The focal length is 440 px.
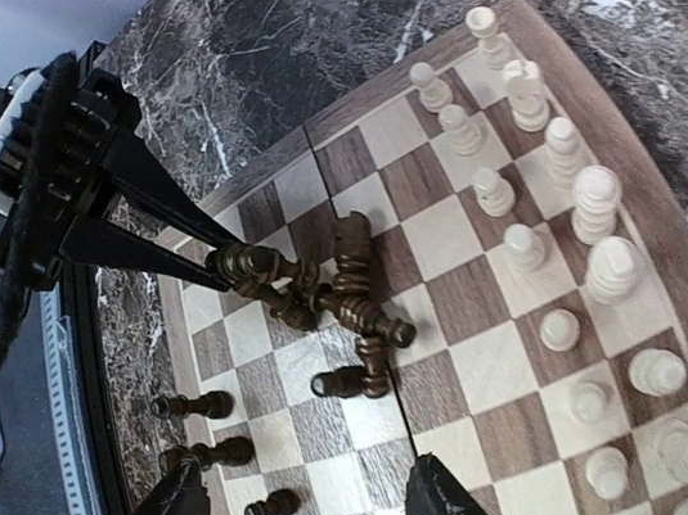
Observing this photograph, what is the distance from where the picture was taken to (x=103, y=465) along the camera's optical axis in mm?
325

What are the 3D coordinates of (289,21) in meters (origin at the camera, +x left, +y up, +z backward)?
(0.040, 0.186, -0.311)

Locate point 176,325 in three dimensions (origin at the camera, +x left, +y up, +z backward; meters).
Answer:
(0.108, -0.045, -0.269)

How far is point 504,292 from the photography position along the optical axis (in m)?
0.174

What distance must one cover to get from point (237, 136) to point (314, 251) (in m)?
0.137

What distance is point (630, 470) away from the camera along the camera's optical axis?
133 mm

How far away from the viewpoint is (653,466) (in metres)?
0.128

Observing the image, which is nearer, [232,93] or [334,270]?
[334,270]

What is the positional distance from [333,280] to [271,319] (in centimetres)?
5.2

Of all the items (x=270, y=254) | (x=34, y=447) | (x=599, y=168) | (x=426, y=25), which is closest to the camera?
(x=599, y=168)

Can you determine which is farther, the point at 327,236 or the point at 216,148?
the point at 216,148

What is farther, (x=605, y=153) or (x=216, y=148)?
(x=216, y=148)

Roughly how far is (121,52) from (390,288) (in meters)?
0.482

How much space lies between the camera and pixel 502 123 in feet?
0.617

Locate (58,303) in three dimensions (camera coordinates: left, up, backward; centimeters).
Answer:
(31.0, -5.2, -40.9)

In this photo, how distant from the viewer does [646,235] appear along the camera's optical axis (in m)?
0.149

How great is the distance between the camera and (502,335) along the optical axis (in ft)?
0.562

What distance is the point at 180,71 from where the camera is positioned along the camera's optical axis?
1.227ft

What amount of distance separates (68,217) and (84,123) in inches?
1.53

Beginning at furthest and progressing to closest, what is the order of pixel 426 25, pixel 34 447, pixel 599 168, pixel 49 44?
pixel 49 44 → pixel 34 447 → pixel 426 25 → pixel 599 168

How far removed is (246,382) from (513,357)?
0.461 ft

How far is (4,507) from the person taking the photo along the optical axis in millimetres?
433

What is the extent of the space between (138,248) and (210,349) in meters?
0.101
